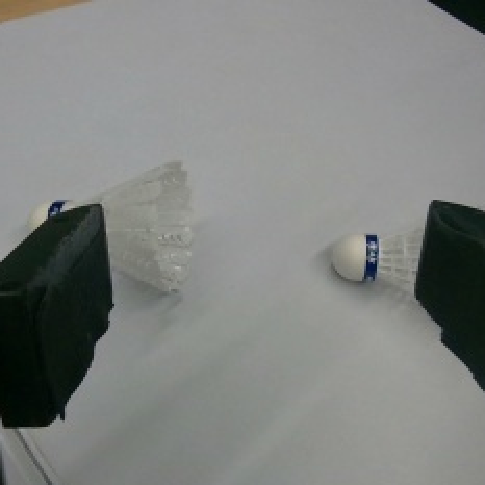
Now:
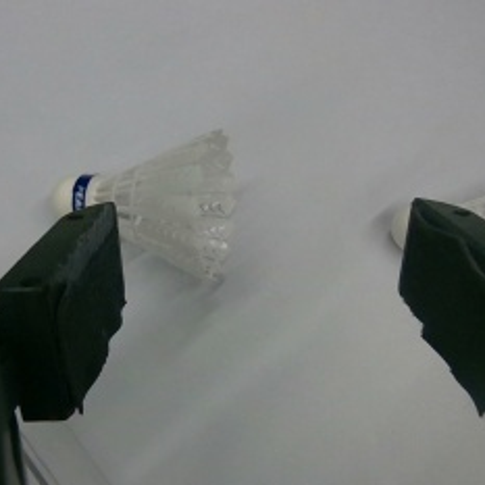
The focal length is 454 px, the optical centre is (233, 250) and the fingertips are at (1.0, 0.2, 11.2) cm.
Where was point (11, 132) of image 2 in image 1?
out of view
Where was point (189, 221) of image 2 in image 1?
[152, 243]
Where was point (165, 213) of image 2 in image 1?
[130, 235]
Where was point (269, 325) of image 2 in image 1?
[225, 340]
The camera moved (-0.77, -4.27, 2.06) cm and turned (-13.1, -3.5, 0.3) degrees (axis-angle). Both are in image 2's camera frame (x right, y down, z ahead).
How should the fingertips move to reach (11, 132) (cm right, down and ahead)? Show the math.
Match in image 1: out of view, so can't triangulate
Estimated depth: about 23.0 cm
Right of the camera = (x - centre x) * depth / focal length = (11 - 233) * 23.0 / 454 = -11.2 cm
Down from the camera = (y - centre y) * depth / focal length = (132 - 250) * 23.0 / 454 = -6.0 cm
Offset = (right, down, depth) - fingertips = (-11.2, -6.0, 23.0) - (1.0, 0.2, 11.2) = (-12.2, -6.2, 11.8) cm
Between the fingers? no
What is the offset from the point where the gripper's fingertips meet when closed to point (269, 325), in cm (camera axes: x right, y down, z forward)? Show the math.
Match in image 1: (225, 340)
Lens distortion: small
With the camera's turn undone = (225, 340) rotated by (13.1, 3.5, -0.3) degrees = (253, 235)
Shift in y = 235 - 325 = -90 px
Pixels from centre = 235 - 250 = -15 px
Depth = (focal length * move down - pixels from centre * move ahead) / shift = (454 * (-4.27) - (-15) * 2.06) / (-90) = (-1938.58 - (-30.9)) / (-90) = -1907.68 / (-90) = 21.2 cm
Right of the camera = (x - centre x) * depth / focal length = (269 - 233) * 21.2 / 454 = 1.7 cm
Down from the camera = (y - centre y) * depth / focal length = (325 - 250) * 21.2 / 454 = 3.5 cm
Offset = (right, down, depth) - fingertips = (1.7, 3.5, 21.2) - (1.0, 0.2, 11.2) = (0.7, 3.3, 10.0) cm
Between the fingers? no
